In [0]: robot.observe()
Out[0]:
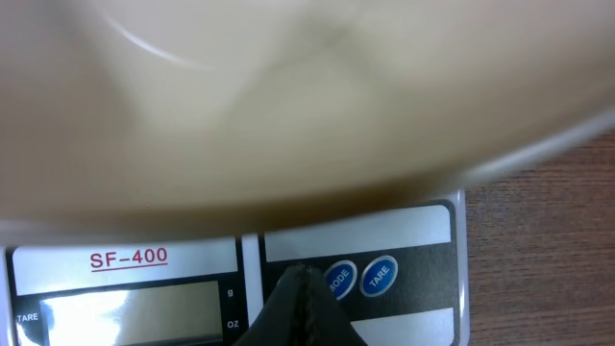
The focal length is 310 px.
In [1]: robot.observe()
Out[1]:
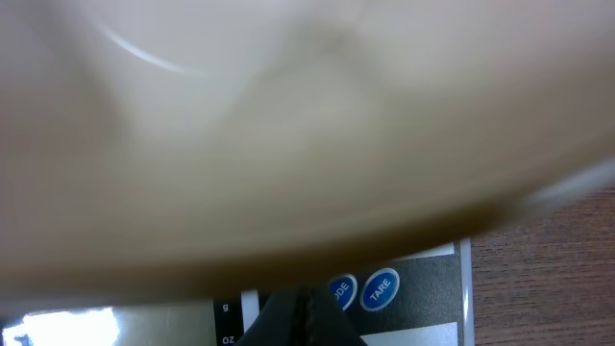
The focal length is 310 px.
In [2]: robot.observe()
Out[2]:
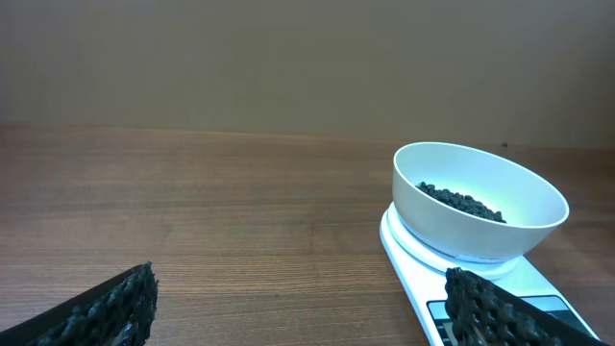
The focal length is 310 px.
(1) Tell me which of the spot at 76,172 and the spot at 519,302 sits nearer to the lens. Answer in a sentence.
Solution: Weighing the spot at 76,172 against the spot at 519,302 for camera distance, the nearer is the spot at 519,302.
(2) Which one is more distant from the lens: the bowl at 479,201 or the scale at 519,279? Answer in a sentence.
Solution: Of the two, the bowl at 479,201 and the scale at 519,279, the farther is the bowl.
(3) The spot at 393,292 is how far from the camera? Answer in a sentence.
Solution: The photo places the spot at 393,292 at a depth of 308 mm.
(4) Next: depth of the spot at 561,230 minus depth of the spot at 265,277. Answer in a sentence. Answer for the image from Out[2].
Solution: Depth-wise, the spot at 561,230 exceeds the spot at 265,277 by 124 mm.
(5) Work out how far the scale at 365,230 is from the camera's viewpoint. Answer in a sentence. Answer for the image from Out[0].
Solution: The scale at 365,230 is at a depth of 105 mm.
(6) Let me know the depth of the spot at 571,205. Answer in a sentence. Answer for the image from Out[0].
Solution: The photo places the spot at 571,205 at a depth of 141 mm.
